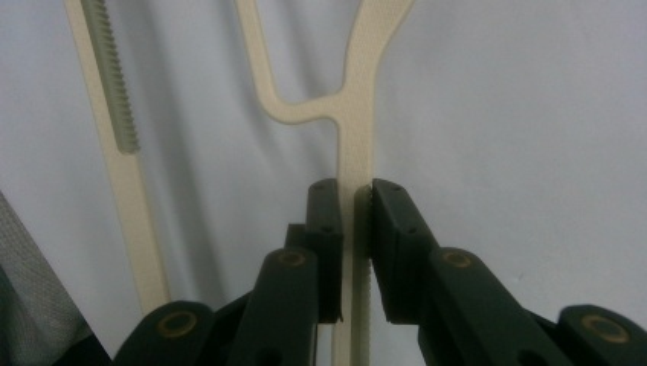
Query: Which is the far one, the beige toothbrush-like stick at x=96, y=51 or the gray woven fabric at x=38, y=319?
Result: gray woven fabric
